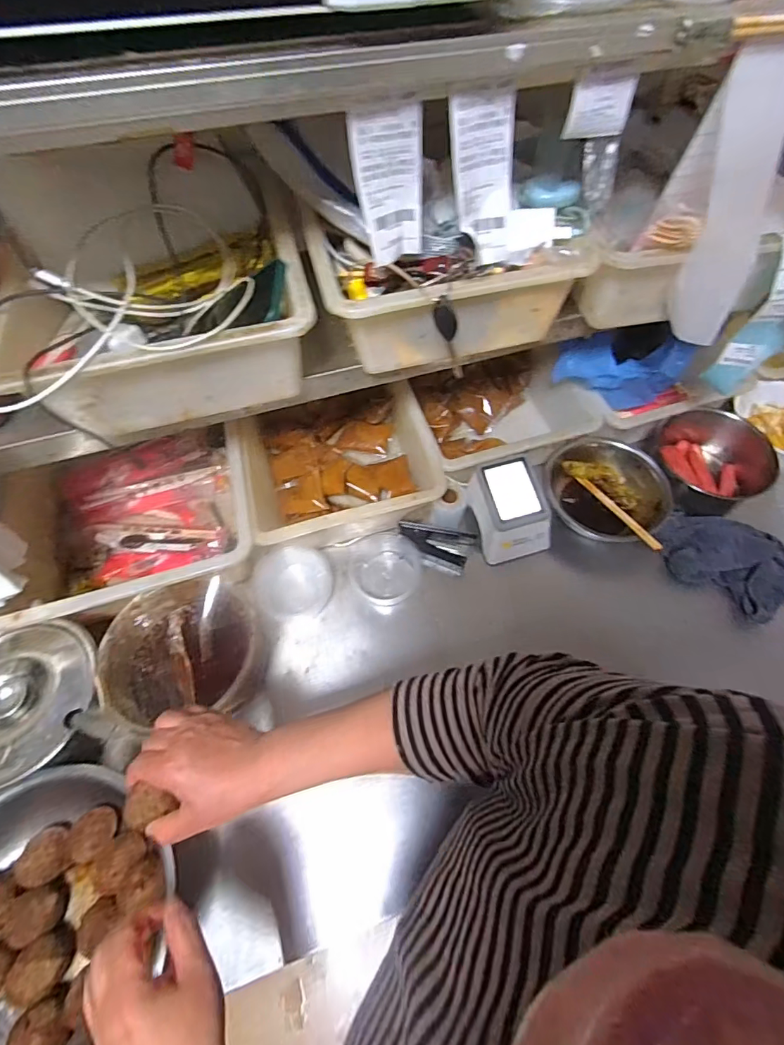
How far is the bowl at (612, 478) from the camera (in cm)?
76.6
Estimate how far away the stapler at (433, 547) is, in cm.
72.4
